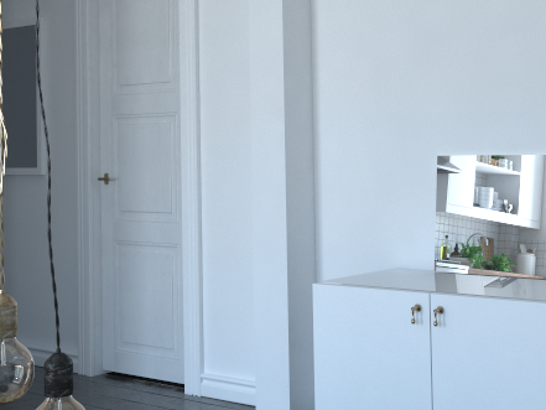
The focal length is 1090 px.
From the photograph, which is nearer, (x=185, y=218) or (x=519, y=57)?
(x=519, y=57)

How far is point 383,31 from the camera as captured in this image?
494 cm

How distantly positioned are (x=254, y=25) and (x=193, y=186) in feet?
3.40

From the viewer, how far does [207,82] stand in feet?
19.0

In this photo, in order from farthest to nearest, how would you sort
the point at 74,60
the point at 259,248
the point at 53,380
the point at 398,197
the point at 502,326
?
the point at 74,60, the point at 259,248, the point at 398,197, the point at 502,326, the point at 53,380

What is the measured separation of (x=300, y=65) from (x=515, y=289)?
6.54 feet

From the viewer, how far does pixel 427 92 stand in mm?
4789

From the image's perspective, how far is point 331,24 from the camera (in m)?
5.16

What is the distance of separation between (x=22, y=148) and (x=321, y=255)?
2483 millimetres

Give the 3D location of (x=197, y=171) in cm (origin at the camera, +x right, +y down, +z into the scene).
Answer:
(-39, -18, 584)

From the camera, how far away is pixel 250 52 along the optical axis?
17.3 feet

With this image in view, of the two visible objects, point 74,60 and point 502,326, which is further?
point 74,60

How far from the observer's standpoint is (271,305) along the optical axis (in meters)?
5.26

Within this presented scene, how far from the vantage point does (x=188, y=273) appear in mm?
5919

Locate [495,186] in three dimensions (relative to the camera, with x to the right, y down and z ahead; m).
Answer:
(0.94, -0.07, 4.54)

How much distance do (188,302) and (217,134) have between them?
91cm

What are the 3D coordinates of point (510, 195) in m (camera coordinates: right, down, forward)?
(0.99, -0.04, 4.49)

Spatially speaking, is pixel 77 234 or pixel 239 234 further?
pixel 77 234

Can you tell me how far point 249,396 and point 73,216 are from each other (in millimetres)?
1702

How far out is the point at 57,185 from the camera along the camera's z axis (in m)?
6.75

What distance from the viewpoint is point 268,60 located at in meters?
5.19

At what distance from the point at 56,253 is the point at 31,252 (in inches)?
9.9

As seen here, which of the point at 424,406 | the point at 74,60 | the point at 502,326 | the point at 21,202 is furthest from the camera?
the point at 21,202
